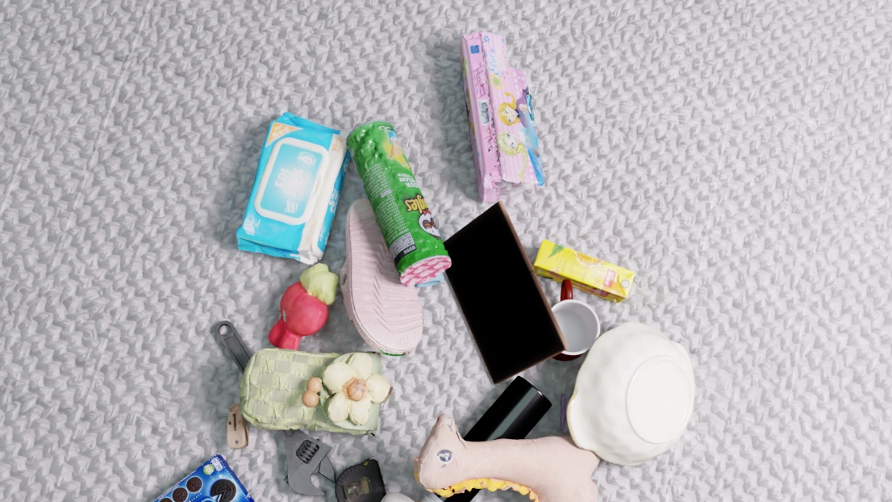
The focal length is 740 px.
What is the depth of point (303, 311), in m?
0.97
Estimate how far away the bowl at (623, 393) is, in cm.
95.3
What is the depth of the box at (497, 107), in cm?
104.5
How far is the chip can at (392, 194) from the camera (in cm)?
98.2
